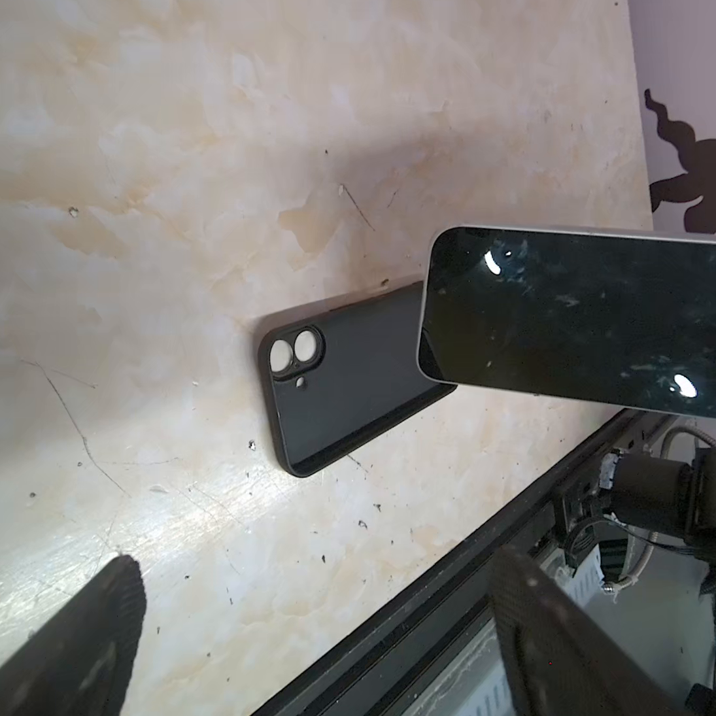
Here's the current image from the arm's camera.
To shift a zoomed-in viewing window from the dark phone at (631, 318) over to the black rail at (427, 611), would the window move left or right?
Left

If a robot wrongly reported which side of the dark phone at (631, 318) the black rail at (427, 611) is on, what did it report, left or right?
Right

